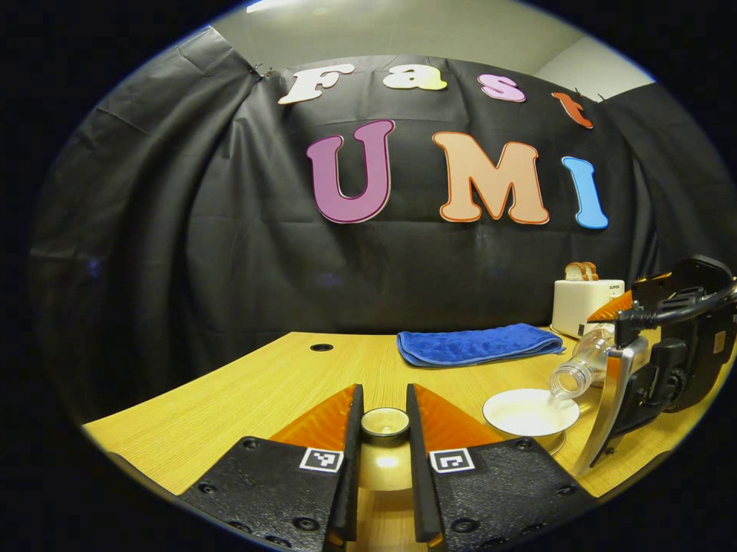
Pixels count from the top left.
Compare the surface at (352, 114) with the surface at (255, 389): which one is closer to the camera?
surface at (255, 389)
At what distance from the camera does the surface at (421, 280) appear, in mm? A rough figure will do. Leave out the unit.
640
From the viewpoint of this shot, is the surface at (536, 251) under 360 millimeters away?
No
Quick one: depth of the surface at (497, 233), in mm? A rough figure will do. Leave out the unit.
594
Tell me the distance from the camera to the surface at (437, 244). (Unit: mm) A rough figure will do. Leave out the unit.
622
